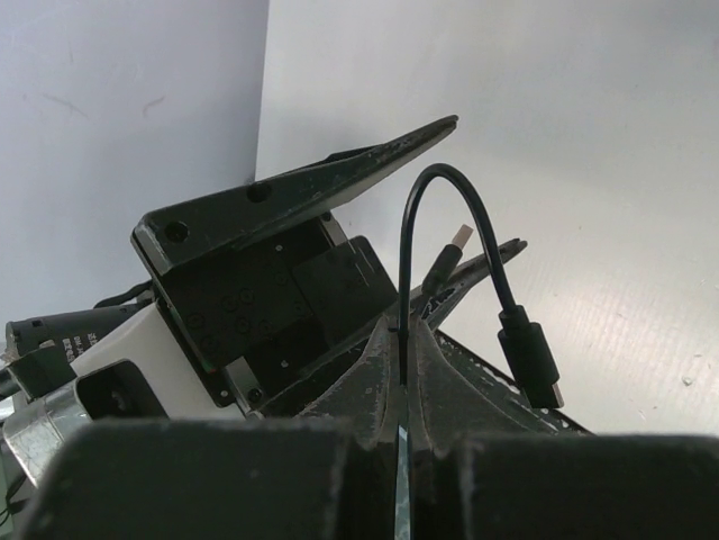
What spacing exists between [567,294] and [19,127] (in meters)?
0.613

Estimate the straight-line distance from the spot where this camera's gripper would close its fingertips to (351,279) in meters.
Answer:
0.072

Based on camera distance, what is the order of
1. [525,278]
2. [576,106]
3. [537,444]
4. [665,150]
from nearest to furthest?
[537,444] → [665,150] → [576,106] → [525,278]

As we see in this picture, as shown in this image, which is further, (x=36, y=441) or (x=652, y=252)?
(x=652, y=252)

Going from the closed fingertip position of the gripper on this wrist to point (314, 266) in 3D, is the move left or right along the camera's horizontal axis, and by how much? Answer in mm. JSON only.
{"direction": "left", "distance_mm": 33}

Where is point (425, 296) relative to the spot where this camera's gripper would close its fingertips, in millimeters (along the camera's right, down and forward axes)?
(11, -7, 36)

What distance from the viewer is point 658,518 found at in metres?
0.029

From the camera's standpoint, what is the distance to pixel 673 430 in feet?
0.935

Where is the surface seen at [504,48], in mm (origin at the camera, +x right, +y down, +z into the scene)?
(110, -166, 354)

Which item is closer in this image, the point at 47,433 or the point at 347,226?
the point at 47,433

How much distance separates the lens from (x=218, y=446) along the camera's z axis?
35mm

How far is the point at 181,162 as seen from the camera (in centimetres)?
70.2

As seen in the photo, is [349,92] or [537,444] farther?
[349,92]

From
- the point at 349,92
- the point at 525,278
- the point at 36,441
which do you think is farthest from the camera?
the point at 349,92

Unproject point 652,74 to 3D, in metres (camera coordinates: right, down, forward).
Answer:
(0.176, -0.117, 0.272)

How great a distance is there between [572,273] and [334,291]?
20.0 cm

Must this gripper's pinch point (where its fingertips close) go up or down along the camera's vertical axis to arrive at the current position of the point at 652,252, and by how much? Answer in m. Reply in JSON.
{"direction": "up", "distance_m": 0.028}

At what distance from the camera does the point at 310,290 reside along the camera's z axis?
0.205 m

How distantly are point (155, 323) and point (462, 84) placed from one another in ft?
1.021

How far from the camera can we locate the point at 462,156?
39.9 cm

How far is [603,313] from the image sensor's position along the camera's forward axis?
0.314 meters

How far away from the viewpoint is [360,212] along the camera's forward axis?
51.9 cm

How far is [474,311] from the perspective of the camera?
15.98 inches

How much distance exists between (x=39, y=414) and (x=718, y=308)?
1.042ft

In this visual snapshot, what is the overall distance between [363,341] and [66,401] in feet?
0.318

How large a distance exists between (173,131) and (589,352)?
0.594 m

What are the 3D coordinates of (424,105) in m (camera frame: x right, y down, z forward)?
(0.058, -0.147, 0.428)
